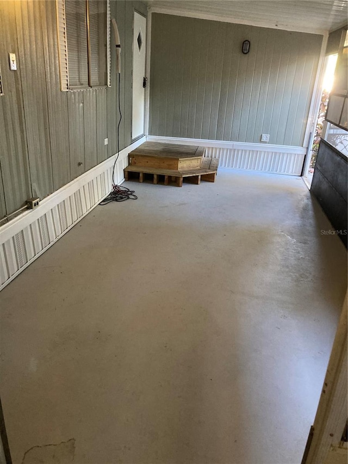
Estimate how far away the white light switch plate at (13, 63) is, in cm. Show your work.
Opposite edges: (11, 52), (13, 70)
Real size ~ 13.1 cm
Apparent size = sqrt((13 - 11)**2 + (70 - 52)**2) = 18 px
Focal length ~ 350 px
Distance = focal length * real size / apparent size = 350 * 13.1 / 18 = 254.7 cm
